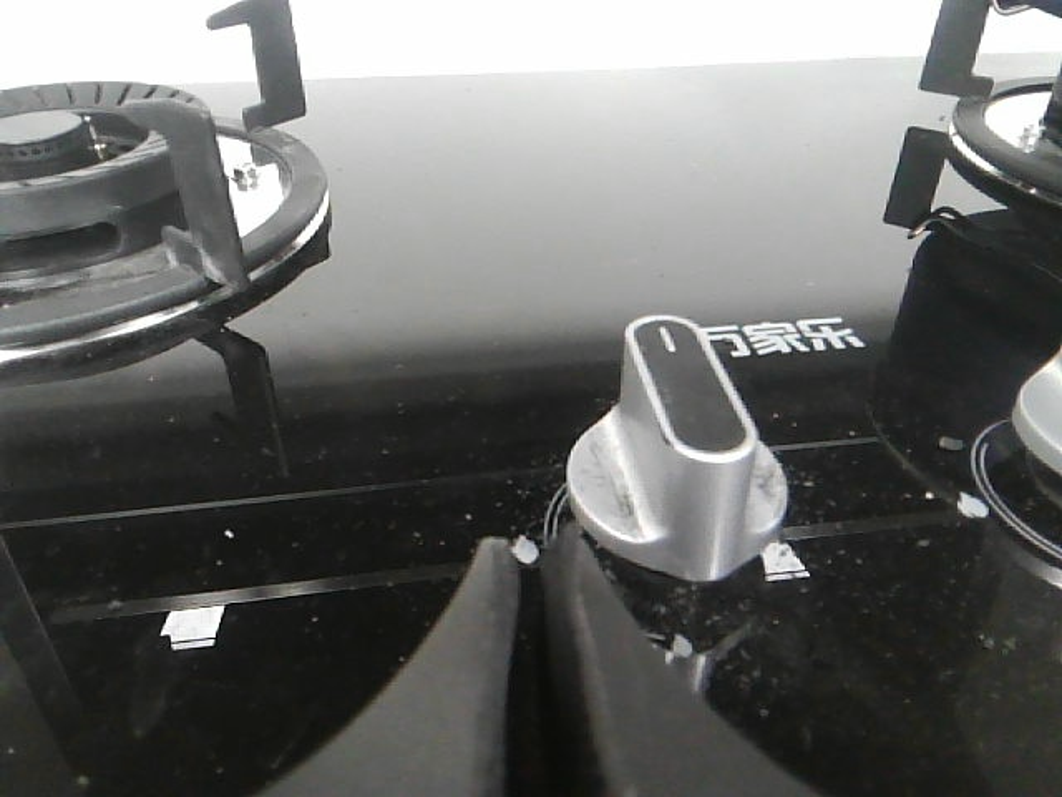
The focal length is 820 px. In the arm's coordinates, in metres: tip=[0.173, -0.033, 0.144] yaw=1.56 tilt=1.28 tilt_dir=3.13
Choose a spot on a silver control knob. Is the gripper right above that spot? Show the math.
Silver control knob: at (681, 467)
Where the gripper would land: (524, 721)
Offset right in the image: about 0.025 m
Offset up in the image: about 0.024 m
Image right, in the arm's axes = (cos(yaw), sin(yaw)) = (cos(1.56), sin(1.56)) = (0.011, 1.000)
Image up, in the arm's axes = (-sin(yaw), cos(yaw)) = (-1.000, 0.011)
Move = offset right * image right + offset up * image up = 0.025 * (0.011, 1.000) + 0.024 * (-1.000, 0.011) = (-0.024, 0.025) m
Target = tip + move = (0.173, -0.033) + (-0.024, 0.025) = (0.149, -0.008) m
Length of the move = sqrt((-0.024)^2 + 0.025^2) = 0.035 m
Lined up (within 0.02 m)? 0.035 >= 0.02, so no
